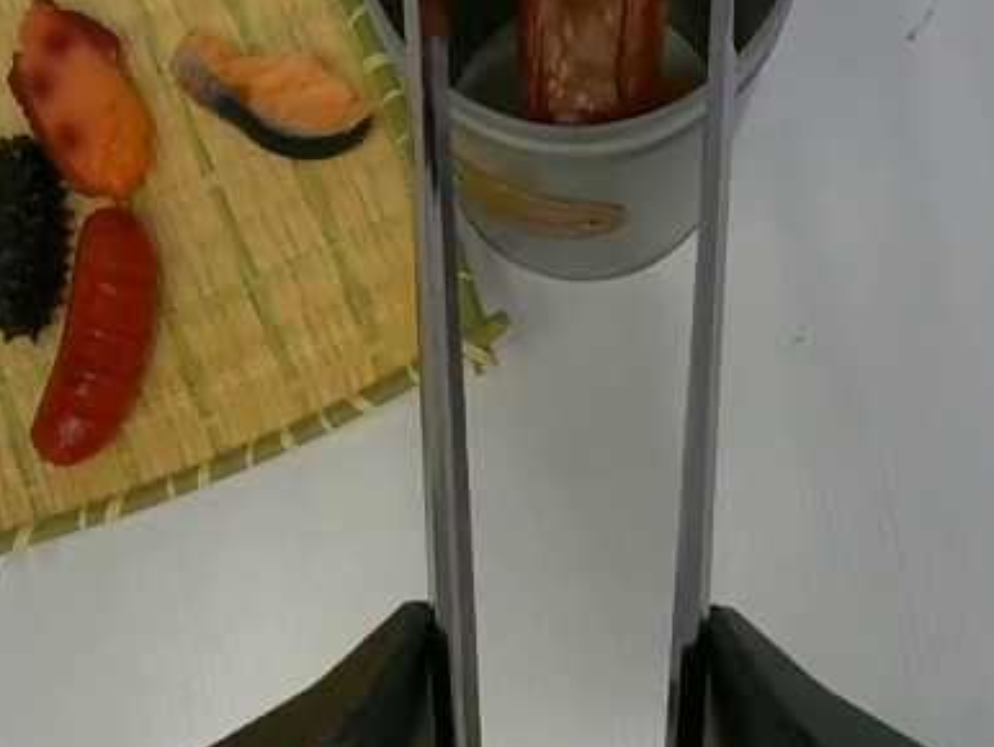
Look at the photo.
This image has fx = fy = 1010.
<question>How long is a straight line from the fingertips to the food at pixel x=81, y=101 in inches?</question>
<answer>12.4in</answer>
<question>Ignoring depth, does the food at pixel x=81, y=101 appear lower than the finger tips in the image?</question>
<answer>no</answer>
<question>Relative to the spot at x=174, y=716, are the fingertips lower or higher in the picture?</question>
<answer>higher</answer>
